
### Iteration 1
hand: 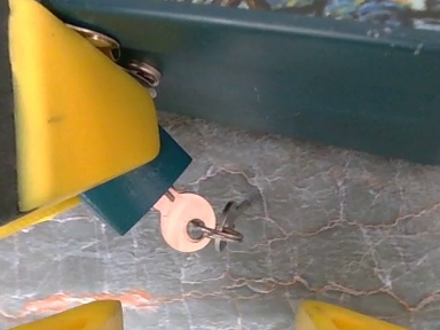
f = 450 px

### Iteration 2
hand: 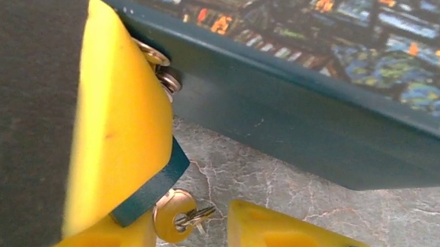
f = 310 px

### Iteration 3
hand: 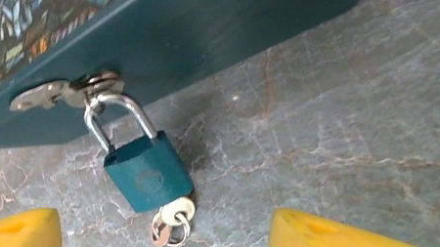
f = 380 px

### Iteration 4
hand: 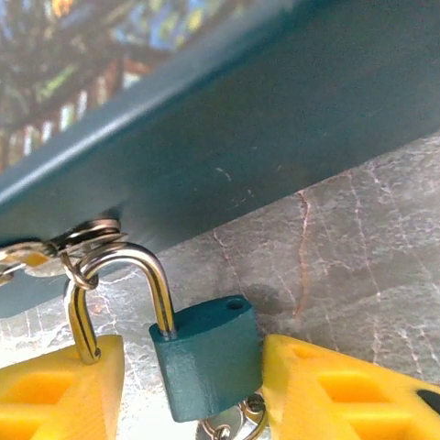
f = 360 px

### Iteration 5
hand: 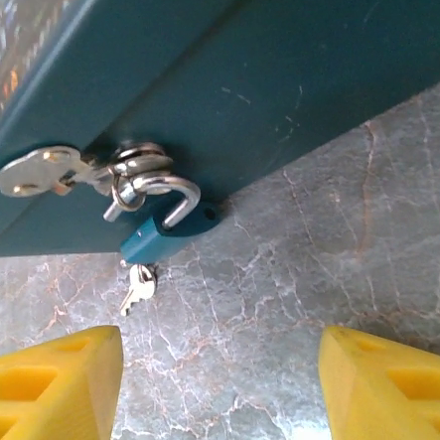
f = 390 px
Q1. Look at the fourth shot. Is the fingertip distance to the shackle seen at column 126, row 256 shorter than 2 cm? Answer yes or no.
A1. No

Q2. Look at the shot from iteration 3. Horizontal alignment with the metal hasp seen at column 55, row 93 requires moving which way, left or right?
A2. Horizontally, the metal hasp seen at column 55, row 93 is offset from the gripper to the left.

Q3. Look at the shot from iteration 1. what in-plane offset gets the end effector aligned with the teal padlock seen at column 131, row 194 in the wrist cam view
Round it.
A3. The planar move that aligns the end effector with the teal padlock seen at column 131, row 194 is 2 cm left and 2 cm up.

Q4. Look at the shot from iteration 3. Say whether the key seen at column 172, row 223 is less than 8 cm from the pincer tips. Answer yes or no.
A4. Yes

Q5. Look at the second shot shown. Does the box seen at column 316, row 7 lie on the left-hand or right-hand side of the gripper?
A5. With the gripper as reference, the box seen at column 316, row 7 sits to the right.

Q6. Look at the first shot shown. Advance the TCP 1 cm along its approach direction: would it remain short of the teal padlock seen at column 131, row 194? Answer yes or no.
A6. Yes

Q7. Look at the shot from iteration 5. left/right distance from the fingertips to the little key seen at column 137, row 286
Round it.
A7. The horizontal offset in the image from the tool tip to the little key seen at column 137, row 286 is 3 cm left.

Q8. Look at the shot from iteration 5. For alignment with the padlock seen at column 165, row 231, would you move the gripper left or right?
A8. Compared with the jaws, the padlock seen at column 165, row 231 is off to the left.

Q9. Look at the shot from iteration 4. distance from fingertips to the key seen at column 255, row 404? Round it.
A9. Measured at the fingertips, my distance to the key seen at column 255, row 404 is 2 cm.

